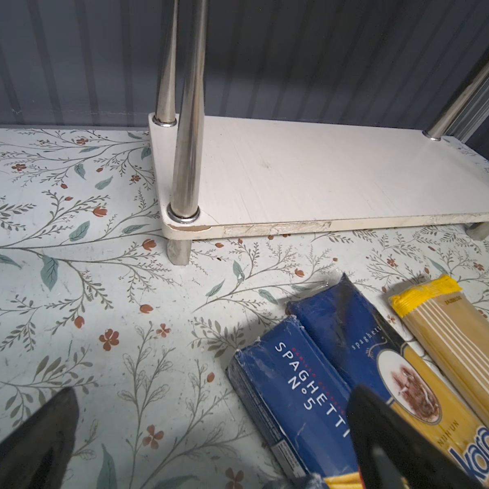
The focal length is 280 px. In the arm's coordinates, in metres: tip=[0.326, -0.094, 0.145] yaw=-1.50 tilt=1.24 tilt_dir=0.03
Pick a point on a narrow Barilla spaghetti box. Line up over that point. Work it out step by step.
Narrow Barilla spaghetti box: at (287, 382)
Going straight down, the gripper lands at: (183, 465)
Gap right in the image ≈ 0.069 m
Gap up in the image ≈ 0.040 m
Image right, in the arm's axes = (cos(yaw), sin(yaw)) = (cos(-1.50), sin(-1.50)) = (0.071, -0.997)
Image up, in the arm's axes = (-sin(yaw), cos(yaw)) = (0.997, 0.071)
Move = gap right × image right + gap up × image up = 0.069 × (0.071, -0.997) + 0.040 × (0.997, 0.071) = (0.045, -0.066) m
Goal = tip + move = (0.326, -0.094) + (0.045, -0.066) = (0.371, -0.160) m
Distance to move = √(0.045² + (-0.066)²) = 0.080 m
Already lined up (within 0.02 m)? 0.080 ≥ 0.02, so no
